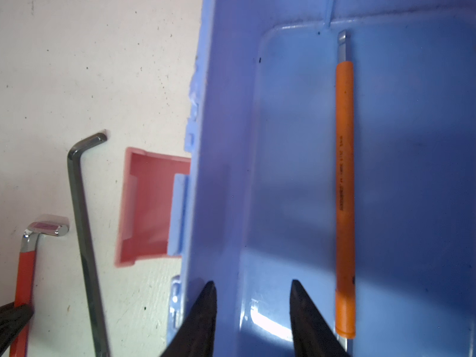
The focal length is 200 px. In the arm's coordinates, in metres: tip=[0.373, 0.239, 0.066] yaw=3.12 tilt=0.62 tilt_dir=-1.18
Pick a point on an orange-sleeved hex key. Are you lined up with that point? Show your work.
Orange-sleeved hex key: pixel (344, 185)
Spot straight below the gripper: (266, 260)
Offset right in the image ≈ 0.052 m
Offset up in the image ≈ 0.049 m
Image right, in the arm's axes = (cos(yaw), sin(yaw)) = (cos(3.12), sin(3.12)) = (-1.000, 0.022)
Image up, in the arm's axes = (-sin(yaw), cos(yaw)) = (-0.022, -1.000)
Move = offset right * image right + offset up * image up = 0.052 * (-1.000, 0.022) + 0.049 * (-0.022, -1.000) = (-0.053, -0.048) m
New position = tip + move = (0.373, 0.239) + (-0.053, -0.048) = (0.320, 0.191) m
Distance to move = sqrt((-0.053)^2 + (-0.048)^2) = 0.072 m
Lined up (within 0.02 m)? 0.072 >= 0.02, so no
